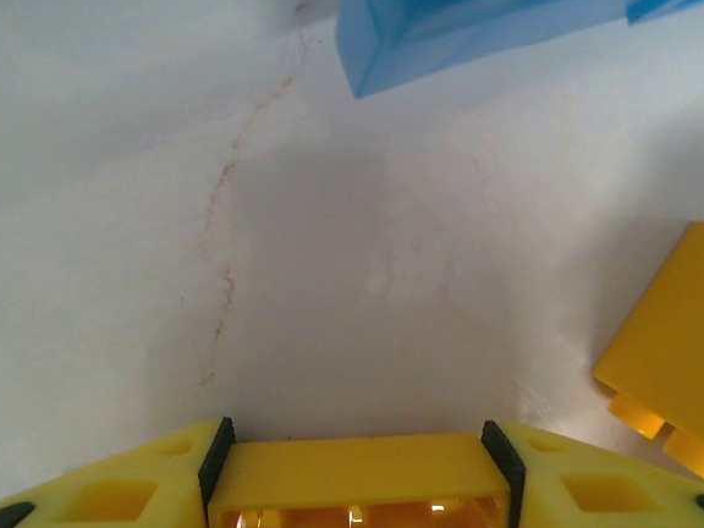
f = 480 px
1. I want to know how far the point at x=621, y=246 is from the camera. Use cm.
9.6 cm
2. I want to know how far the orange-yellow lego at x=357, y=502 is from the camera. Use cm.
7.1 cm
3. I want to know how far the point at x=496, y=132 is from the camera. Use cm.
9.0 cm
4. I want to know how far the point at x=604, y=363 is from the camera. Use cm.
9.7 cm
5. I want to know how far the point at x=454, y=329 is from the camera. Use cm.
9.5 cm
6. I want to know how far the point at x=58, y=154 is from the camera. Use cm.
8.3 cm
